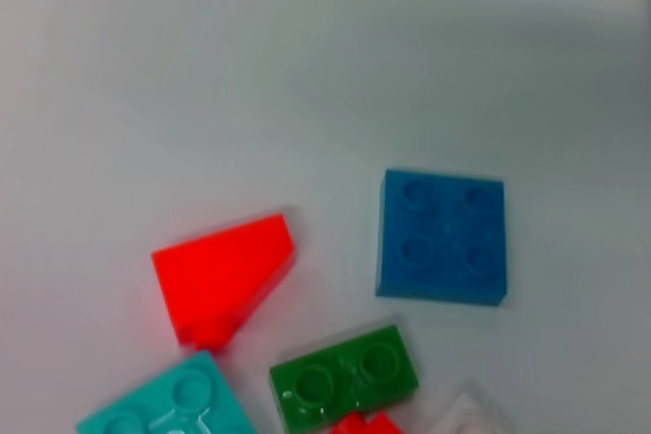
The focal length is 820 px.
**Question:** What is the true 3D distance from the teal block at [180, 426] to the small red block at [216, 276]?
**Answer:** Approx. 32 millimetres

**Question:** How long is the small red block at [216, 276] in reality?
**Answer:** Approx. 28 millimetres

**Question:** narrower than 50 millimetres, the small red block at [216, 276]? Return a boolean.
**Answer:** True

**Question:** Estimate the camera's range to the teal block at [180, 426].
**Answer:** Approx. 174 millimetres

